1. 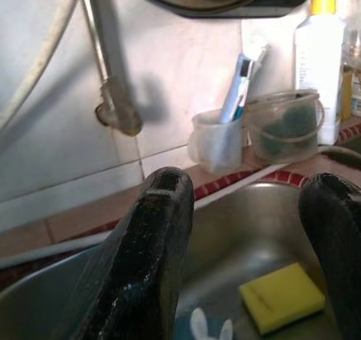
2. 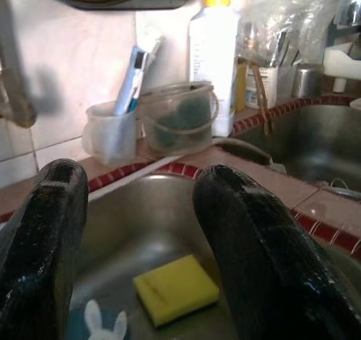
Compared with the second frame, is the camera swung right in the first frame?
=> No
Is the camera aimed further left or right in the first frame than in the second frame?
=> Left
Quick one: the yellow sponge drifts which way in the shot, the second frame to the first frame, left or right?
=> Right
